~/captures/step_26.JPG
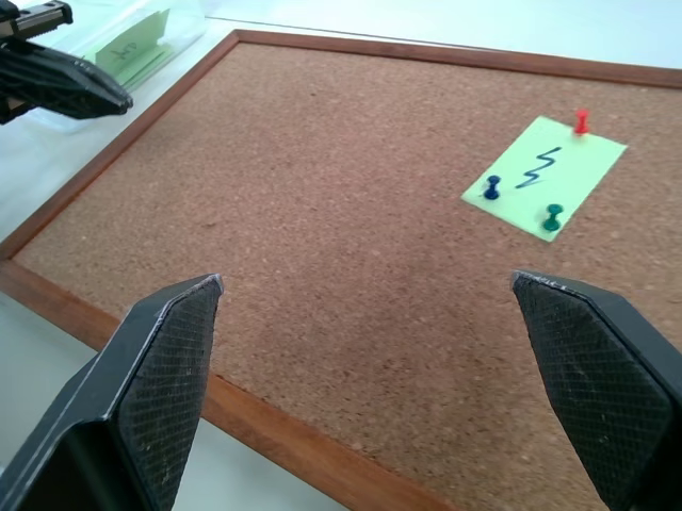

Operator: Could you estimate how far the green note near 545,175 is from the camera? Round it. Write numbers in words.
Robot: nine inches
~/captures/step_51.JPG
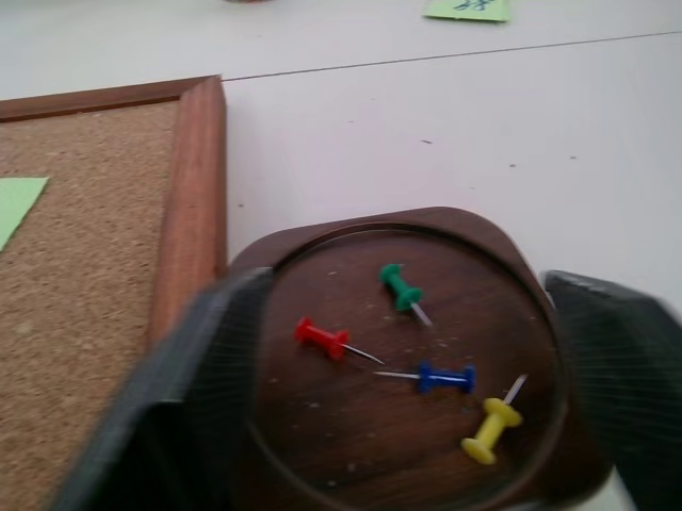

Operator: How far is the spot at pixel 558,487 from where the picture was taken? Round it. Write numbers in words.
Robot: three inches
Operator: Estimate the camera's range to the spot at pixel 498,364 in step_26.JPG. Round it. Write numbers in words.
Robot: seven inches
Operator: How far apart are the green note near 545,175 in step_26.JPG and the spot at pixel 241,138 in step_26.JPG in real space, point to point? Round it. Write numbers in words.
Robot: eight inches
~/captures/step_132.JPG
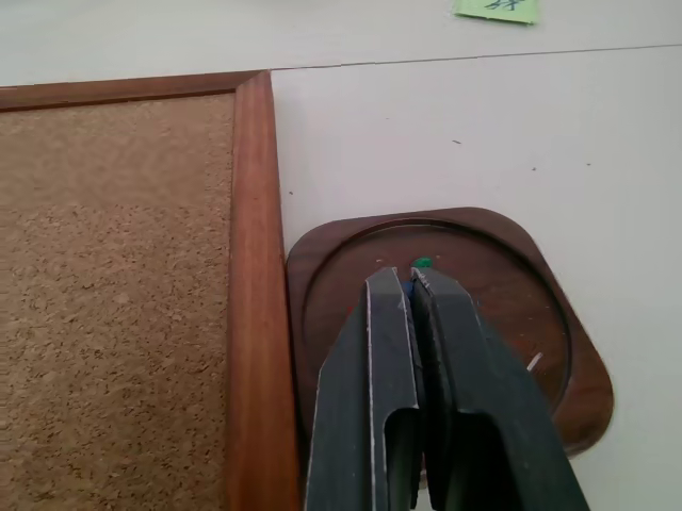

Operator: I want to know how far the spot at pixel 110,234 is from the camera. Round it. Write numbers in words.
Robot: six inches
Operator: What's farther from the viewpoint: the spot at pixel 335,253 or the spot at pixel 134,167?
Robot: the spot at pixel 134,167
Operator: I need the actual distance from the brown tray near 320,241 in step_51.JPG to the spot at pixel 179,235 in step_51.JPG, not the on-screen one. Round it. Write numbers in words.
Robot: two inches
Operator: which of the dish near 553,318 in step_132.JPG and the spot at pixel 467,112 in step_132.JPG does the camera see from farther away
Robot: the spot at pixel 467,112 in step_132.JPG
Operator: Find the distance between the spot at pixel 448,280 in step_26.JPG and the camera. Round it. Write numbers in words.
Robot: eight inches
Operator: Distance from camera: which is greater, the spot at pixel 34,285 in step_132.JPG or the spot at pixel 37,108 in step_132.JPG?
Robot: the spot at pixel 37,108 in step_132.JPG
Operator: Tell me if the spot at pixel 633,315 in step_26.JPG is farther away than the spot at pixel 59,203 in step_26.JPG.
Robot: nope
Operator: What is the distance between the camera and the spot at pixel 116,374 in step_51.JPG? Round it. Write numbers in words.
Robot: four inches
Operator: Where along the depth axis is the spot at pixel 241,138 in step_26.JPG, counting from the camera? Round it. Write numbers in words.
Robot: twelve inches
